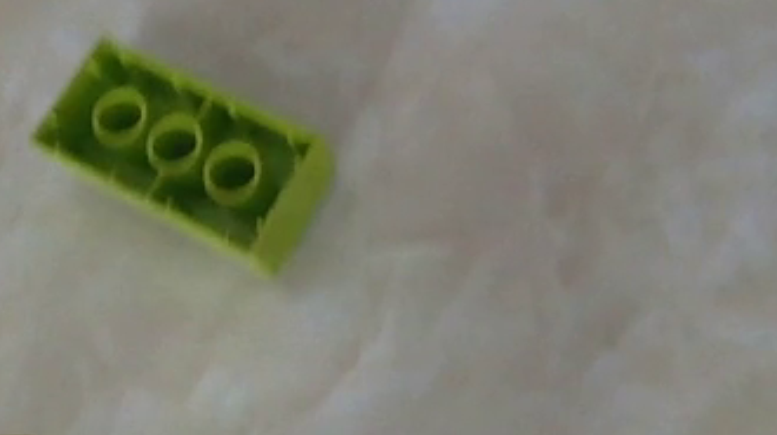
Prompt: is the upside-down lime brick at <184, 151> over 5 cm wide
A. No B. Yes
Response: A

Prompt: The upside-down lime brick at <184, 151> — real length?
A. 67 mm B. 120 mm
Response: A

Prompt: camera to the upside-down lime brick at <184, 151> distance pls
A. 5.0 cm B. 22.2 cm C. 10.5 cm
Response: B

